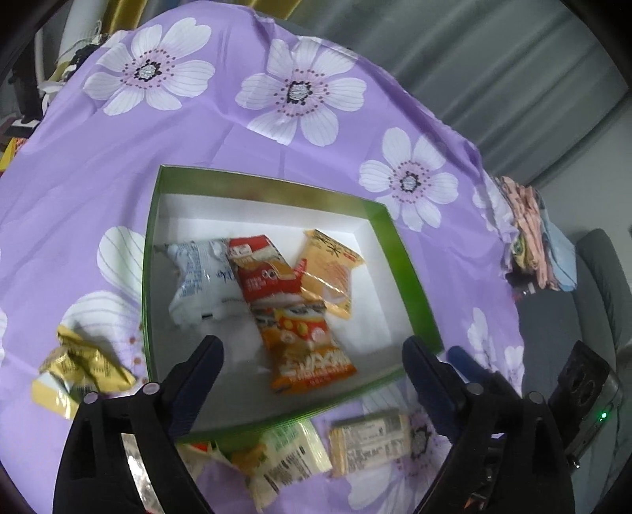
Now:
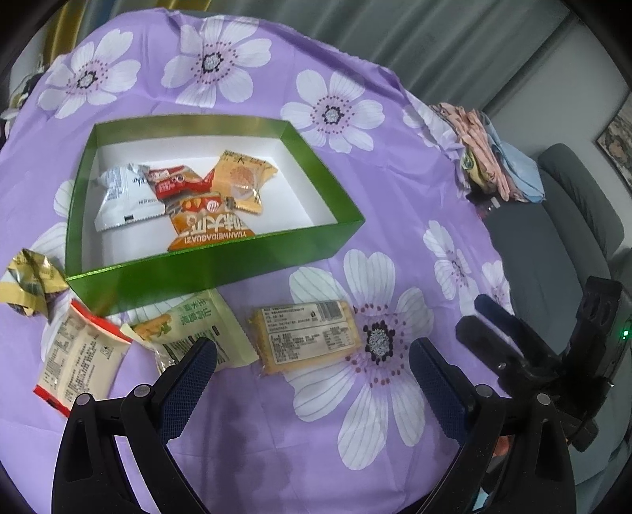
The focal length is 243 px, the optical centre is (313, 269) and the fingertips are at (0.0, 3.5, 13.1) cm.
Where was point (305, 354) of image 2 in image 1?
[369, 464]
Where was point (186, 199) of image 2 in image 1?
[284, 313]
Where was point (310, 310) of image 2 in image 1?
[379, 426]
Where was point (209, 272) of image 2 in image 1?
[308, 407]
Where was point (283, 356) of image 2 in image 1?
[354, 468]
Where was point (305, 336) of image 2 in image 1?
[372, 449]
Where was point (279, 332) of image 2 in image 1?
[353, 448]
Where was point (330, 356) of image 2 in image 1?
[385, 461]
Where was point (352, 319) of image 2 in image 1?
[407, 429]
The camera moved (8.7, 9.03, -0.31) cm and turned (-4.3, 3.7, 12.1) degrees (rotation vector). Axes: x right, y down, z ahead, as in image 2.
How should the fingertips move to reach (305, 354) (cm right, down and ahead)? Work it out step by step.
Match in image 1: (369, 464)
Lens distortion: too large to triangulate
Estimated depth ≈ 19.7 cm
Right of the camera ≈ -0.7 cm
Down from the camera ≈ 7.2 cm
Offset = (right, down, depth) - fingertips = (-0.7, 7.2, 19.7) - (0.0, 3.5, 13.1) = (-0.7, 3.7, 6.6) cm
Between the fingers? no
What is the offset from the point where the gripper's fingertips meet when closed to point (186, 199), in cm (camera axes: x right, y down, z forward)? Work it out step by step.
Match in image 1: (284, 313)
Lens distortion: too large to triangulate
Estimated depth ≈ 19.4 cm
Right of the camera ≈ -11.7 cm
Down from the camera ≈ -6.4 cm
Offset = (right, down, depth) - fingertips = (-11.7, -6.4, 19.4) - (0.0, 3.5, 13.1) = (-11.7, -9.9, 6.3) cm
Between the fingers? no
